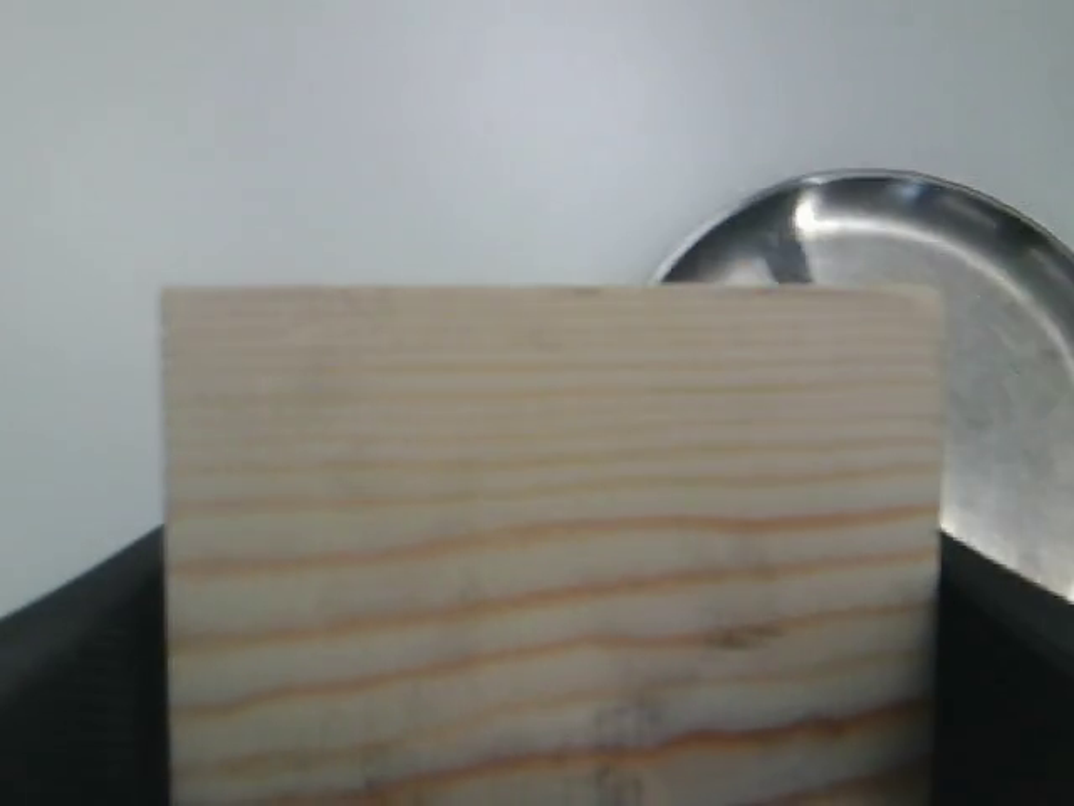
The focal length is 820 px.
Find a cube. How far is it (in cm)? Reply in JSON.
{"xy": [554, 538], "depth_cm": 7.9}
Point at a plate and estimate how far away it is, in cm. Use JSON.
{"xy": [990, 353], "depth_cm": 38.7}
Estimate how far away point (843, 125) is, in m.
0.409
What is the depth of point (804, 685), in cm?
8.3
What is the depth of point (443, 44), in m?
0.393
